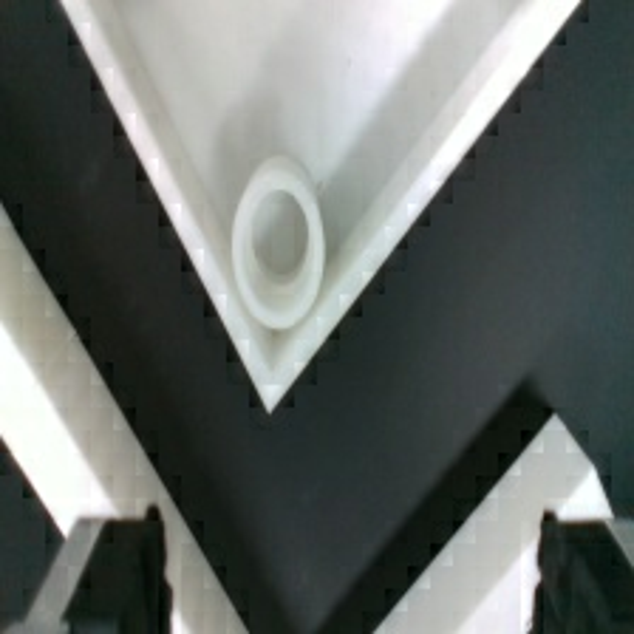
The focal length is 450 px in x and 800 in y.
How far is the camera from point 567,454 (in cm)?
18.6

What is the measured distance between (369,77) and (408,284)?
0.051 m

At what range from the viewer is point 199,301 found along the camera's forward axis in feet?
0.611

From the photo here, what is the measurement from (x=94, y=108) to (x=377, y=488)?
0.147m

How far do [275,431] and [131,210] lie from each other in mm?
79

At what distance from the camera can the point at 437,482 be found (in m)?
0.205

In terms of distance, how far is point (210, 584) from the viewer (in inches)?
7.49

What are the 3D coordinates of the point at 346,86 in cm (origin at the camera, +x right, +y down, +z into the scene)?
(1.0, -5.0, 17.4)

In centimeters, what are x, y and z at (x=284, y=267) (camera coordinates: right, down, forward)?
(-1.5, -1.0, 18.6)

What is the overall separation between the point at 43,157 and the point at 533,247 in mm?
198

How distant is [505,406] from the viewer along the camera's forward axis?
0.200 meters

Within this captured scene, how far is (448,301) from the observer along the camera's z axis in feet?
0.626

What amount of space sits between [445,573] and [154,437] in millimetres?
131

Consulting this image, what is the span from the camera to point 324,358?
0.193 metres

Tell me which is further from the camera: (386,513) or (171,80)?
(386,513)

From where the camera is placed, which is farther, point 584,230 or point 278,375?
point 584,230

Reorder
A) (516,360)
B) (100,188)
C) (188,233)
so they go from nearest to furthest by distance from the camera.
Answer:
1. (188,233)
2. (100,188)
3. (516,360)

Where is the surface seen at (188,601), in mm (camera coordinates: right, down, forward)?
(-53, 65, 178)

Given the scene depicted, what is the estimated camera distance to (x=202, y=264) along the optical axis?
152 mm

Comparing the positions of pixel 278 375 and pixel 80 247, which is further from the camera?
pixel 80 247

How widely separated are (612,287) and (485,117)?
0.093 m

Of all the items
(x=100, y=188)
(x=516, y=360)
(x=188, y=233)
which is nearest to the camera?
(x=188, y=233)

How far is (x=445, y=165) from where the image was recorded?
0.482ft
